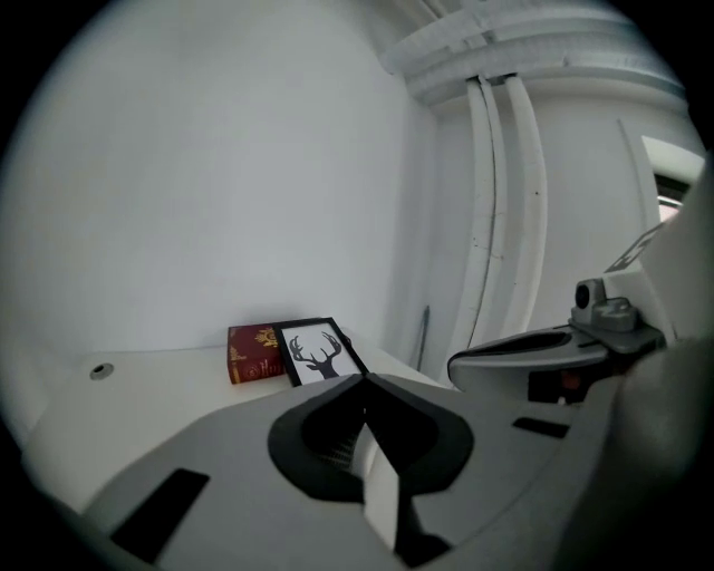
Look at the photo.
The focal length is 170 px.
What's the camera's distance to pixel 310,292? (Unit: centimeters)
49.3
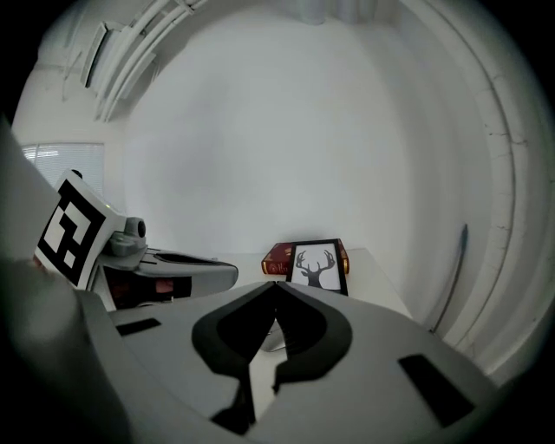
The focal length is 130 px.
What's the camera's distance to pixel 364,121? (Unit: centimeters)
36.8
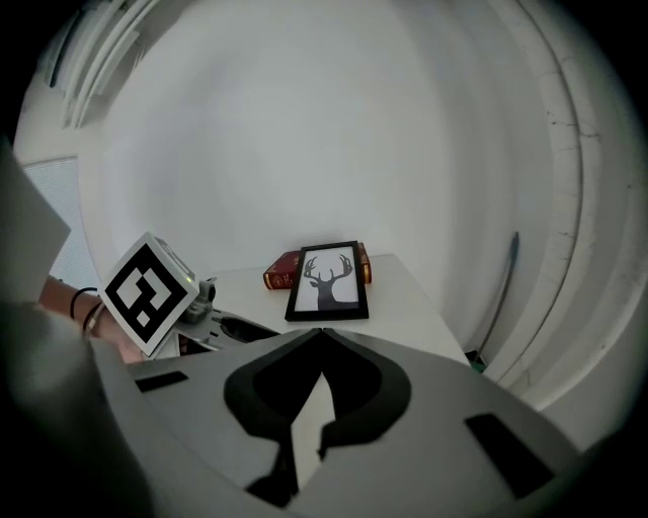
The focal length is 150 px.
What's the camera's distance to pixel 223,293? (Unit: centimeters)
41.9
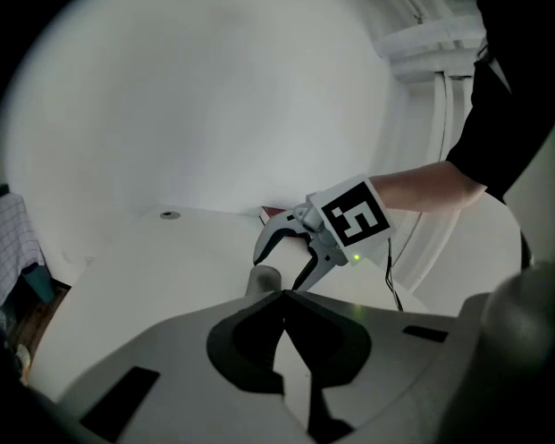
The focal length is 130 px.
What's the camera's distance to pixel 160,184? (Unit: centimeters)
40.0
